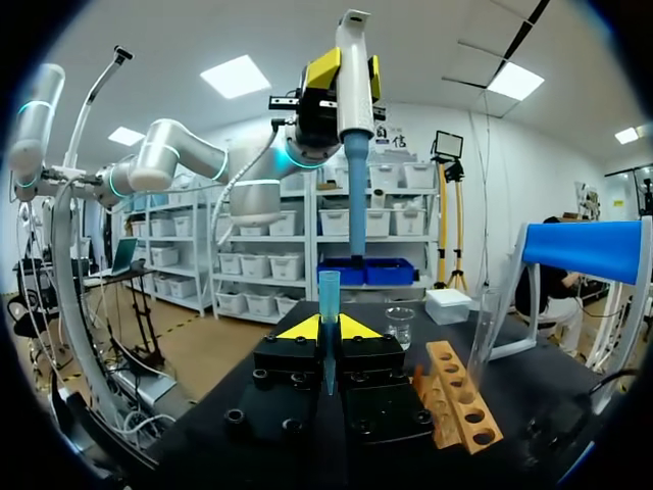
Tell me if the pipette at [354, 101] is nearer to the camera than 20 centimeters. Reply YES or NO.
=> YES.
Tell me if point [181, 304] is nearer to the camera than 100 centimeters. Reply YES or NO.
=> NO.
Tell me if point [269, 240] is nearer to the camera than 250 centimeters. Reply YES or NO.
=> YES.
